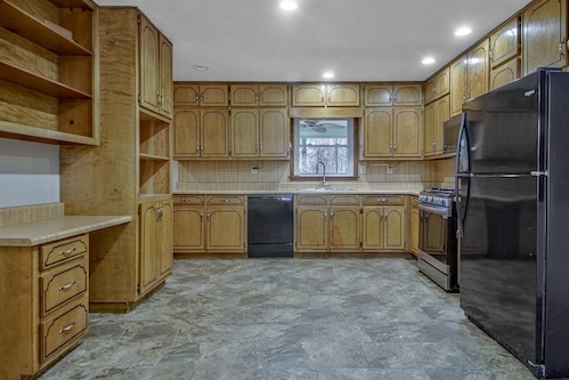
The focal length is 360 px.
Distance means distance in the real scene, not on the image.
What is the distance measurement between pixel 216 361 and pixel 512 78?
302cm

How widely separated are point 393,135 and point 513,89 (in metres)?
2.91

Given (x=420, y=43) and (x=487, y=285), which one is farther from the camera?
(x=420, y=43)

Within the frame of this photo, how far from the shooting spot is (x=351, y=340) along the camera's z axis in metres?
2.46

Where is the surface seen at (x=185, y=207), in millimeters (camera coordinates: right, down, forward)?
(-1317, 222, 4899)

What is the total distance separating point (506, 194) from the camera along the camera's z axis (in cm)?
218

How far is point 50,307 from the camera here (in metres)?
2.10

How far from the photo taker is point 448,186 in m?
4.68

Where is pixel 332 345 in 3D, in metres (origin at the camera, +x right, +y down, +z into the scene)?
(0.32, 1.02, 2.40)

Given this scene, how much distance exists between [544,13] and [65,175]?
3.81m

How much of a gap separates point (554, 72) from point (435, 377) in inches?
70.7

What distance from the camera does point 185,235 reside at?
4898mm

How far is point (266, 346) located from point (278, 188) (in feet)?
10.4

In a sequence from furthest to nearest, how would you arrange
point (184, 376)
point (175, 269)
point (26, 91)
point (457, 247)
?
point (175, 269) > point (457, 247) > point (26, 91) > point (184, 376)

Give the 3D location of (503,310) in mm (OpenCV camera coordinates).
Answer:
(1397, 768, 2247)

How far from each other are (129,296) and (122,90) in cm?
166

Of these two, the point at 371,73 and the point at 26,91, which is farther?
the point at 371,73

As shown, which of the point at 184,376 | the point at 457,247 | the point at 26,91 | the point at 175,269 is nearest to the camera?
the point at 184,376

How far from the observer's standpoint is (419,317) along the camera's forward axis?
2834 mm

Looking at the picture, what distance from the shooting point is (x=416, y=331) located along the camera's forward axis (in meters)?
2.58

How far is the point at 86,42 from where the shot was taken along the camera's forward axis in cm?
285

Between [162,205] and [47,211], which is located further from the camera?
[162,205]

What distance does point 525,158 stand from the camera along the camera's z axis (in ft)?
6.59
